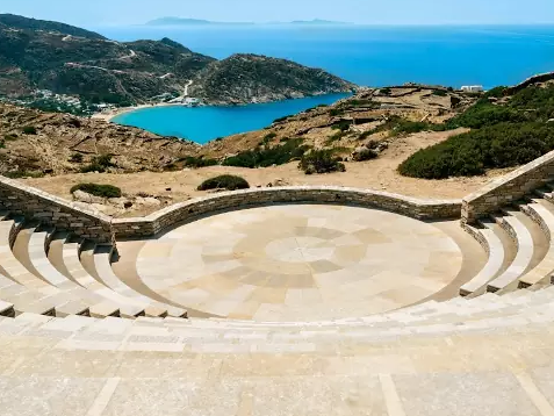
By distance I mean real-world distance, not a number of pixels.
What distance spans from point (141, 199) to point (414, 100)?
50888 mm

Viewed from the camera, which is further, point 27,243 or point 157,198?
point 157,198

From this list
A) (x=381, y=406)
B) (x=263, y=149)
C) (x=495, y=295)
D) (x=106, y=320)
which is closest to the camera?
(x=381, y=406)

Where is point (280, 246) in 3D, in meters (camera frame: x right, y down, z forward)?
(0.11, 1.14, 13.66)

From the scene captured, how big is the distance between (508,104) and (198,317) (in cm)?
3756

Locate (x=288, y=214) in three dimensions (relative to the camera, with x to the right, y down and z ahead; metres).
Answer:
(0.41, 0.22, 16.36)

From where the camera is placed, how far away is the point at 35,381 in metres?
4.58

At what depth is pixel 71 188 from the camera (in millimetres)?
20744

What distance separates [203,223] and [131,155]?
4164 centimetres

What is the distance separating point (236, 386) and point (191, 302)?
6455mm

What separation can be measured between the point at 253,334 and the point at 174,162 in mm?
41985

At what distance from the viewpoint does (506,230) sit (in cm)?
1334

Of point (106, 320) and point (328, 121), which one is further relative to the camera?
point (328, 121)

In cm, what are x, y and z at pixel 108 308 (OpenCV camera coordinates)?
(-309, 185, 874)

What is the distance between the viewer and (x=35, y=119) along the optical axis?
60.6 m

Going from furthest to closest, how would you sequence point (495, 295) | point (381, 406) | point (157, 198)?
point (157, 198)
point (495, 295)
point (381, 406)

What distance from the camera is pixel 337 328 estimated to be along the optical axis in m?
7.48

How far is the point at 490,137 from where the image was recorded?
2313cm

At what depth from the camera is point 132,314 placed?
8.70m

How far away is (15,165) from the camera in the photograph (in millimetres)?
39929

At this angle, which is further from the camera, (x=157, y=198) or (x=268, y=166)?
(x=268, y=166)

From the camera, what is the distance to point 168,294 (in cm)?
1111

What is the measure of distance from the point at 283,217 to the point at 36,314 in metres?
9.69
